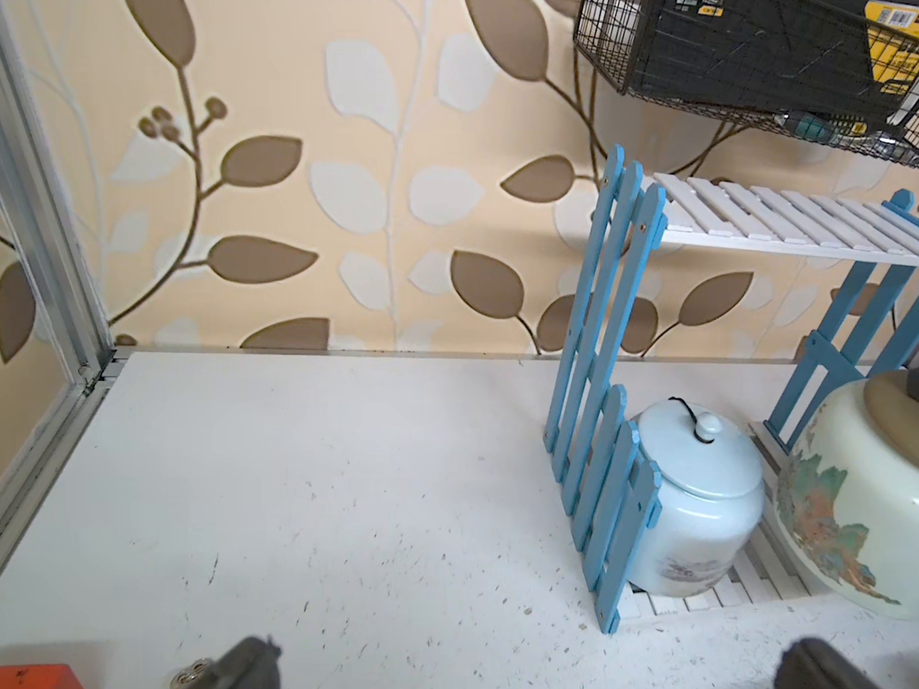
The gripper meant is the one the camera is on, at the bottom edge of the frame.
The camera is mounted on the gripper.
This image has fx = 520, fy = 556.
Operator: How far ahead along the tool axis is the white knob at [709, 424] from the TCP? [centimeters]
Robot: About 26.5 centimeters
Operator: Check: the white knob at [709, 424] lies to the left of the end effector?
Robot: No
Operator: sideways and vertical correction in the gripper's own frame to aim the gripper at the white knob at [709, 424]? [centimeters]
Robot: 13.0 centimeters right, then 12.1 centimeters down
